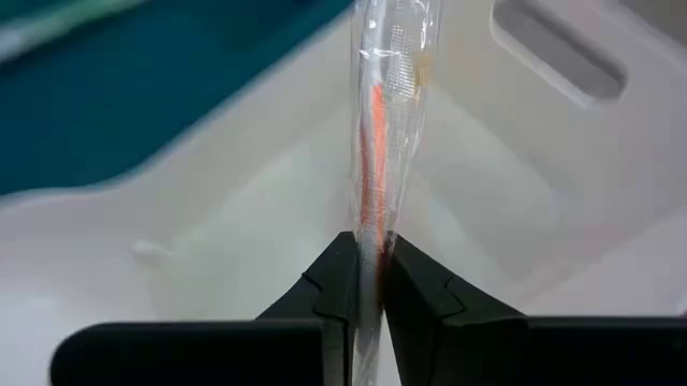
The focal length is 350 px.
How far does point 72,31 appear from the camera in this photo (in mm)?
197

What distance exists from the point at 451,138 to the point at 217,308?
0.136m

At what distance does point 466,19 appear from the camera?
0.556ft

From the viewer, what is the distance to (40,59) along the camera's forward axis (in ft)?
0.628

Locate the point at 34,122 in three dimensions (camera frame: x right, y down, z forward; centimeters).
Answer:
(-15.9, -3.6, 18.0)

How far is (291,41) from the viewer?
0.638ft

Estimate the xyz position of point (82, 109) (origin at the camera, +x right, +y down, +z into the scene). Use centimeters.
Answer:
(-13.7, -4.3, 18.3)

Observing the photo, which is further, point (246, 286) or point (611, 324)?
point (246, 286)

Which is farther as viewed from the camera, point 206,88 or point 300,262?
point 206,88

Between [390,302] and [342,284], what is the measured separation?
0.023 metres

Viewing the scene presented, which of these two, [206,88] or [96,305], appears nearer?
[96,305]

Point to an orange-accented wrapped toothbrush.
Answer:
(373, 129)

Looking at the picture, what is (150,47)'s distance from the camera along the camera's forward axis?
0.640ft

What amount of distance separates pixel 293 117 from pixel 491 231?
0.111 meters

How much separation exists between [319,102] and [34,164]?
14.5 centimetres

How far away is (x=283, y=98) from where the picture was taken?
0.595ft

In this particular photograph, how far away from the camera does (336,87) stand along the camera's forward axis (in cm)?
18.0

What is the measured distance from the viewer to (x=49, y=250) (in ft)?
0.522
